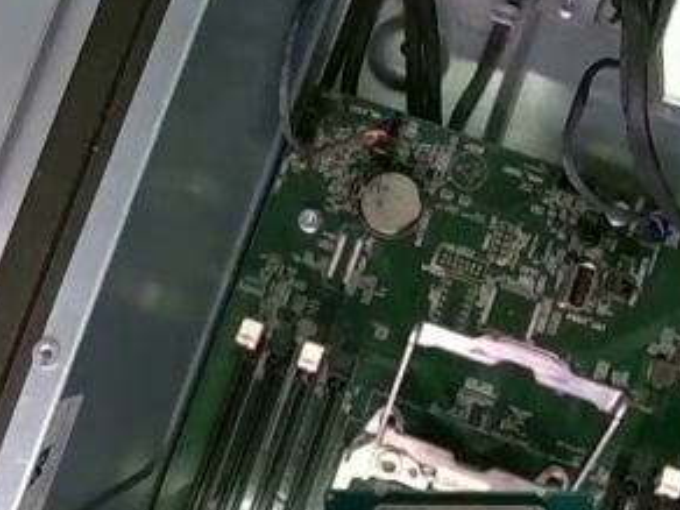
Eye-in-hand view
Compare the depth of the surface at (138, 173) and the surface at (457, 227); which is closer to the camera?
Pretty sure it's the surface at (138, 173).

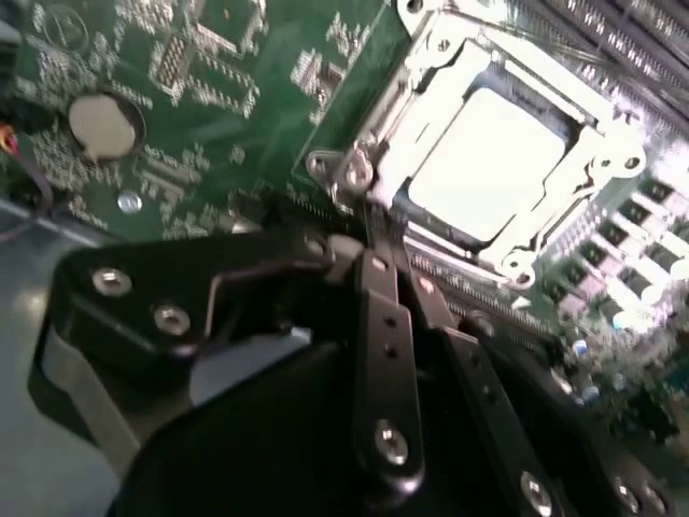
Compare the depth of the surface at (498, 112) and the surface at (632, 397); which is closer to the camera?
Pretty sure it's the surface at (498, 112).

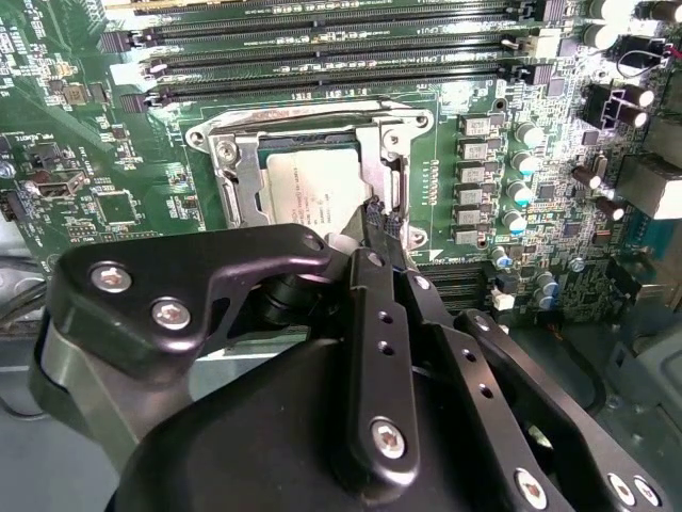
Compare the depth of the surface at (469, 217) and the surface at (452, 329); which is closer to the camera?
Pretty sure it's the surface at (452, 329).

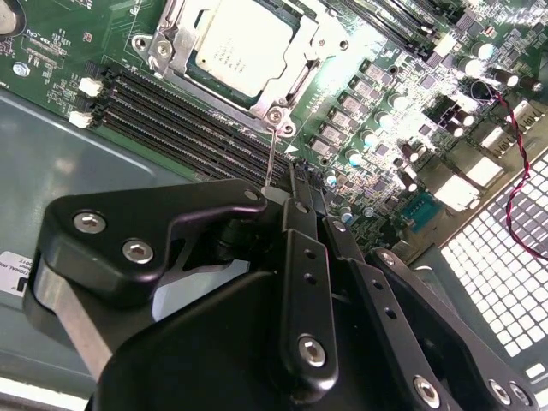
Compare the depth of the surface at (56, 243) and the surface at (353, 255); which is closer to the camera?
Pretty sure it's the surface at (56, 243).

